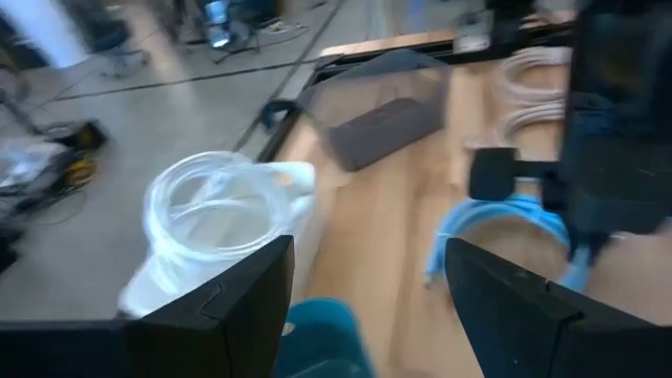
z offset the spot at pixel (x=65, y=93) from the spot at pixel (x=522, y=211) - 3882mm
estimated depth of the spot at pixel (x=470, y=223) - 360mm
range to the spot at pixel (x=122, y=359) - 36mm
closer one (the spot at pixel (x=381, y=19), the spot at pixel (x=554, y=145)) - the spot at pixel (x=554, y=145)
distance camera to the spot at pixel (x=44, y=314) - 1685mm
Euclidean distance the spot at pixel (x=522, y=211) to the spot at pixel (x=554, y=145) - 148mm
